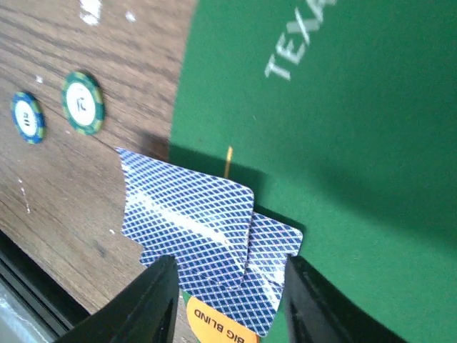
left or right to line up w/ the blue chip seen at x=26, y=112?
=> left
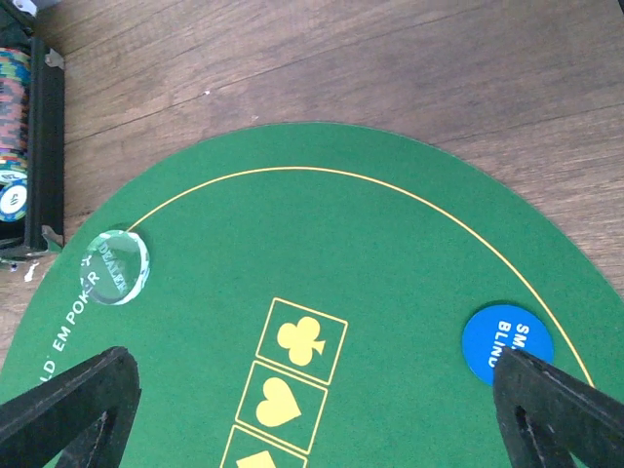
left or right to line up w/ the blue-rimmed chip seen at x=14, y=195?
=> left
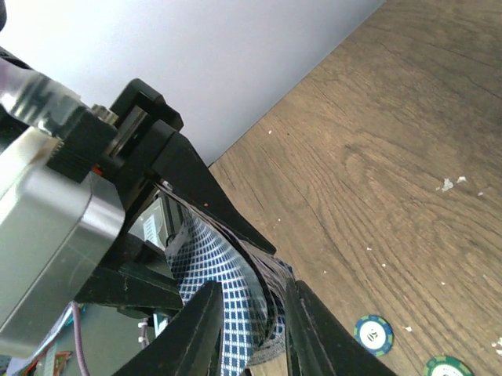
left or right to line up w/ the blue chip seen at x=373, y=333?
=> right
